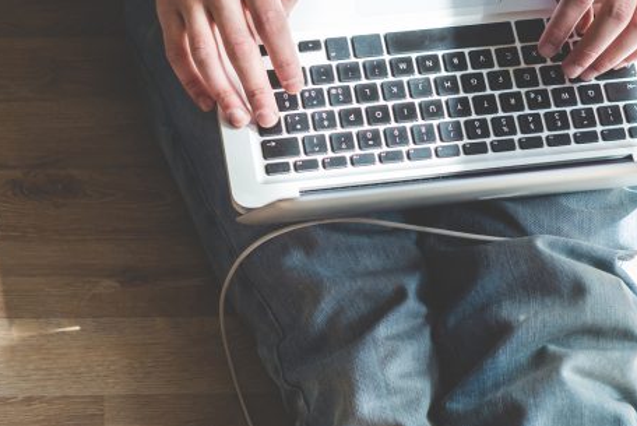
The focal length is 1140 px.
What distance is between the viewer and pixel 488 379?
1083 mm

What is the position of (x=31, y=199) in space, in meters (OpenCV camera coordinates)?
(-0.33, -0.02, 1.27)

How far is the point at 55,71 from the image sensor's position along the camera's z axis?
132cm

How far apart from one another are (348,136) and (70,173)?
1.34 ft

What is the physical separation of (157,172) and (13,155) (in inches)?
6.6

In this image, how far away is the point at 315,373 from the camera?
1.10 m

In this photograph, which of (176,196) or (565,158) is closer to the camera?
(565,158)

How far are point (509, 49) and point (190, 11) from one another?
296mm

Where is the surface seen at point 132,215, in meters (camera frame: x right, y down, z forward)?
(-0.21, 0.00, 1.28)

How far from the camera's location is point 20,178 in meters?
1.28

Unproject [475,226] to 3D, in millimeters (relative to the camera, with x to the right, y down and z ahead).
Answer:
(156, 14, 1148)

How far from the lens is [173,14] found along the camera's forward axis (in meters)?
1.01

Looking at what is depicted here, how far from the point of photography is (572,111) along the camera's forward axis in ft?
3.46

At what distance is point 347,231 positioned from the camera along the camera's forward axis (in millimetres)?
1107

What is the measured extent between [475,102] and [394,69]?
8 centimetres

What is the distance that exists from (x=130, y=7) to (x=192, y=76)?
9.4 inches

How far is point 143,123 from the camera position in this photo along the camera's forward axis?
131 cm

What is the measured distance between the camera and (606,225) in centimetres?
113

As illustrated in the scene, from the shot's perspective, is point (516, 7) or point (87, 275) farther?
point (87, 275)

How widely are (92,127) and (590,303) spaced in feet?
1.94

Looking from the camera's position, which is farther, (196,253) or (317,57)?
(196,253)
